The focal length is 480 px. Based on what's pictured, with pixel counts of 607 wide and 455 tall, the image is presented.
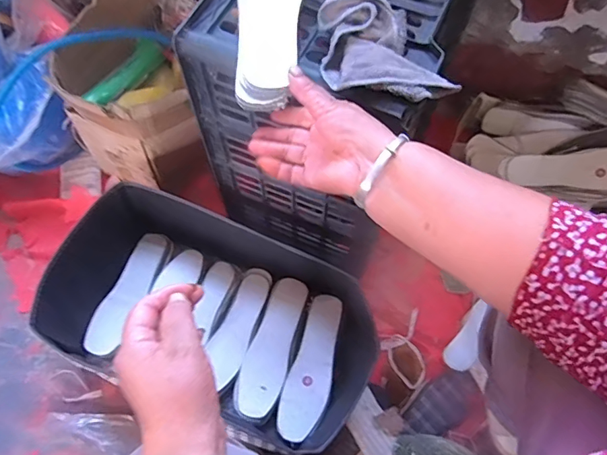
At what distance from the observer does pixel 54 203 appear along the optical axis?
0.944 m

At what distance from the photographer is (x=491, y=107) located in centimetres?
96.8

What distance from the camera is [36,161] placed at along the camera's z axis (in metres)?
0.916

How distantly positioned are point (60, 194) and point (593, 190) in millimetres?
1004

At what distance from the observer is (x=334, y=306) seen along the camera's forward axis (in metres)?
0.802

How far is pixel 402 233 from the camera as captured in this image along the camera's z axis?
38.3 cm

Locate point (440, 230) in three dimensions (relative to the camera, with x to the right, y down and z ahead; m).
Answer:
(0.102, 0.002, 0.362)

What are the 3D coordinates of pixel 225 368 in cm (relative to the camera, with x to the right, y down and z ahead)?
(-13.0, 23.3, 78.6)

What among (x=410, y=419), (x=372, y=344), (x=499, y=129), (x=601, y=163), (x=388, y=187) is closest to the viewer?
(x=388, y=187)

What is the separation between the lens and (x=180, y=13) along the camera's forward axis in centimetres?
93.1

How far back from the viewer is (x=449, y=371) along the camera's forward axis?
0.807 m

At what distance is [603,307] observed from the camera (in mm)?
314

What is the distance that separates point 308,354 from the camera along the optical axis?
2.556ft

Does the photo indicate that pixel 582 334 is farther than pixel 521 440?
No

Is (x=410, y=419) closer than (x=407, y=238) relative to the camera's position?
No

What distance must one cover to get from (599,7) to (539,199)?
2.040 feet

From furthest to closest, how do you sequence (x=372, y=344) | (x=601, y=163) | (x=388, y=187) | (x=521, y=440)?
(x=601, y=163) → (x=372, y=344) → (x=521, y=440) → (x=388, y=187)

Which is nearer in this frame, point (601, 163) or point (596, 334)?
point (596, 334)

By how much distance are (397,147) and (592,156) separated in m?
0.632

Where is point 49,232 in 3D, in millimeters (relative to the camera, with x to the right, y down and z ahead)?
(-506, 11, 936)

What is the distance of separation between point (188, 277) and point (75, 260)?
0.191 metres

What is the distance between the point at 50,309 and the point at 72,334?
2.76 inches

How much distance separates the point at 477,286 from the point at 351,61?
0.810 ft
